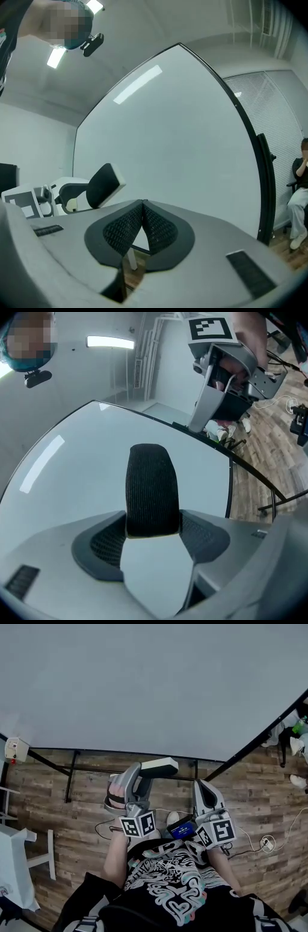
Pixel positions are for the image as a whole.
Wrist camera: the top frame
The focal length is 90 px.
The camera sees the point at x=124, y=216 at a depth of 69 mm.
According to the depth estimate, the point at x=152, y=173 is 268 mm from the camera.
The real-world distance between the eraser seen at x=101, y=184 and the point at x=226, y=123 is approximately 309 mm.
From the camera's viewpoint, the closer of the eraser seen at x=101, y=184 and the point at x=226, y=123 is the eraser seen at x=101, y=184.
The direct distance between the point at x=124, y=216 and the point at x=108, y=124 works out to 470 mm.
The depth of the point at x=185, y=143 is 236 mm.
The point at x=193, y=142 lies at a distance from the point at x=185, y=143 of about 20 mm.
